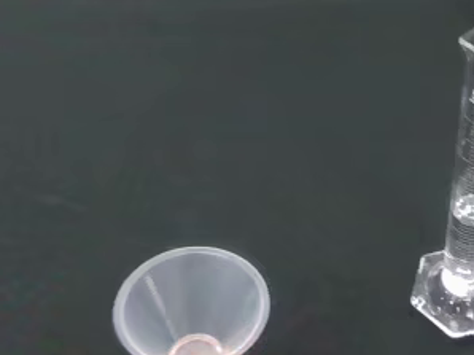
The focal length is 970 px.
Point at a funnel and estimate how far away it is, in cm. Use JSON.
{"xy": [194, 306], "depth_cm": 43.4}
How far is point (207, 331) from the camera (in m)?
0.430
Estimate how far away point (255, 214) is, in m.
0.610
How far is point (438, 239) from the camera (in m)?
0.599
